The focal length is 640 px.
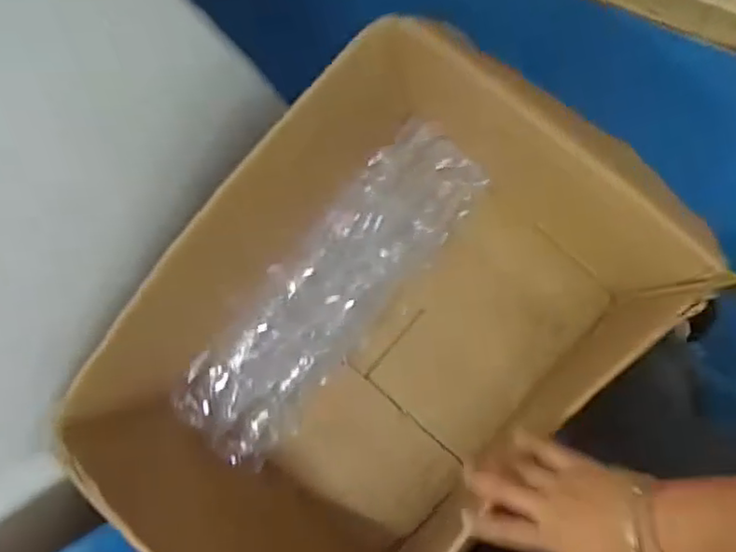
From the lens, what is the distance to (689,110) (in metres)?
1.310

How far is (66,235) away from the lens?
0.524 meters

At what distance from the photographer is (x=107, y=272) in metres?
0.580

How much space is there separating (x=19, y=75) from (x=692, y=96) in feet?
4.064

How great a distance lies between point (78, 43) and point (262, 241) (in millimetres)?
298

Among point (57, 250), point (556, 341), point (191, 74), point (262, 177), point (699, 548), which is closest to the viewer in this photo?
point (699, 548)

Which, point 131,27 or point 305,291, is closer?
point 131,27

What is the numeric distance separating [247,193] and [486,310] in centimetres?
35.6

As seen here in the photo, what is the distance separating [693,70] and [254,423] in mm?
1095

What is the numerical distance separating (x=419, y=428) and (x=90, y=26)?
60.2 centimetres

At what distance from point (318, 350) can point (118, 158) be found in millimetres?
350

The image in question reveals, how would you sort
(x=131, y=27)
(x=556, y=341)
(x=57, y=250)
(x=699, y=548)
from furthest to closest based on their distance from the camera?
(x=556, y=341), (x=131, y=27), (x=57, y=250), (x=699, y=548)

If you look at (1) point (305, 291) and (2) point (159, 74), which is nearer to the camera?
(2) point (159, 74)

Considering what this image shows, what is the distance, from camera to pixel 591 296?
2.721 feet

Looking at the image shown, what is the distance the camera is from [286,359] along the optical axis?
813mm

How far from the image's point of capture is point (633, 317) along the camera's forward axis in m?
0.806

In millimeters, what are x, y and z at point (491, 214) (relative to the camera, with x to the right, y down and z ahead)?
(165, -81, 856)

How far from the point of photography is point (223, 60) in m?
0.728

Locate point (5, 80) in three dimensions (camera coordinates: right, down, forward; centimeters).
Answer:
(-26.9, -14.4, 48.5)

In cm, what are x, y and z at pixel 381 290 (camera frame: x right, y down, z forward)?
(1.9, 2.0, 85.5)

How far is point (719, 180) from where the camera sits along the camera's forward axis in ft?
4.345

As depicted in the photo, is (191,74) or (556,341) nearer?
(191,74)

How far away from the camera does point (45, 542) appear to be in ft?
2.134
